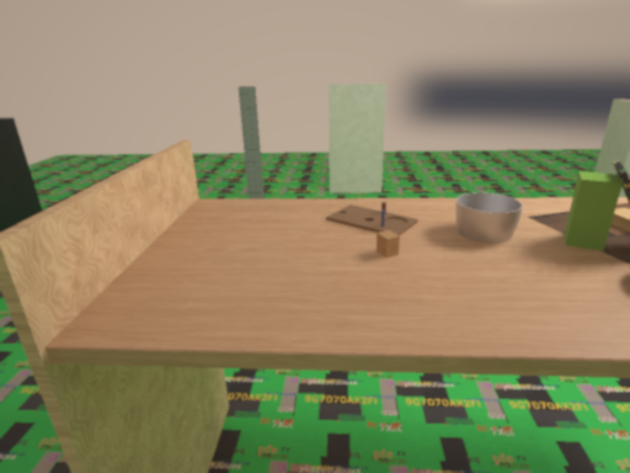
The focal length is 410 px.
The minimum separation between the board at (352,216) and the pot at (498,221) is 3.3 in.
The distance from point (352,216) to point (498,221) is 12.3 in.
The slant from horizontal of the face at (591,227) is 90°.
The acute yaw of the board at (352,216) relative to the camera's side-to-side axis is 37°.
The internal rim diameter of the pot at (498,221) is 4.8 in.
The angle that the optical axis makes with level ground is 24°.
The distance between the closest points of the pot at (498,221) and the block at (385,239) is 6.2 in.
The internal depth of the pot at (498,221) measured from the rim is 2.4 in.
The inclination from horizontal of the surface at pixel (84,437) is 90°.
